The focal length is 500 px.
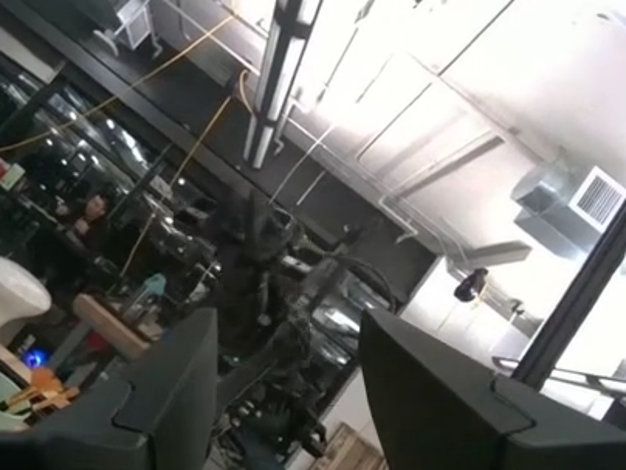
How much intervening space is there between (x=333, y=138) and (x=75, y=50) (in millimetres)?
2597

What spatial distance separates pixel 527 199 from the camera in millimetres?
2851

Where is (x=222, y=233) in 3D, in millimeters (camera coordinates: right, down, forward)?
(-106, -2, 572)

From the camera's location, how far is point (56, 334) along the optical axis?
248.0cm

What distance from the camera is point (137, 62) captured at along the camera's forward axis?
4702 millimetres

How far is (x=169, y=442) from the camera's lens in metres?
0.061

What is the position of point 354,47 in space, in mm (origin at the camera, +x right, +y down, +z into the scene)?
(250, -1187, 3244)

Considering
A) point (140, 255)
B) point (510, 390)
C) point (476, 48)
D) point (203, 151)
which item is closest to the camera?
point (510, 390)

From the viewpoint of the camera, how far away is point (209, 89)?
4867mm

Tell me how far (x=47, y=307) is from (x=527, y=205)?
2759 millimetres

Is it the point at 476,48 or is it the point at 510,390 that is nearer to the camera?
the point at 510,390

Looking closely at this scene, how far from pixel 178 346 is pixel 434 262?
4804 millimetres

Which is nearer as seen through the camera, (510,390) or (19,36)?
(510,390)

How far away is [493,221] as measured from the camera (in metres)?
3.921

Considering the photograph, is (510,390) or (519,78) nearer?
(510,390)

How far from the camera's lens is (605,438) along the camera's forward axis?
0.188ft

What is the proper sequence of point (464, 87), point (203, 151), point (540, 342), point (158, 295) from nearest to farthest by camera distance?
point (540, 342), point (158, 295), point (464, 87), point (203, 151)

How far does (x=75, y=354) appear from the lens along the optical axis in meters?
2.146

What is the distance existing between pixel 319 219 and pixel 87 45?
2.770 metres

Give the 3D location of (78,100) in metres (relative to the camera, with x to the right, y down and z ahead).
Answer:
(-2.184, -1.258, 4.447)

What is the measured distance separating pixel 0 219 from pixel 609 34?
4.328 meters

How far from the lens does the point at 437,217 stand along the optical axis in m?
4.384

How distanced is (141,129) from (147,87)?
1.453 feet
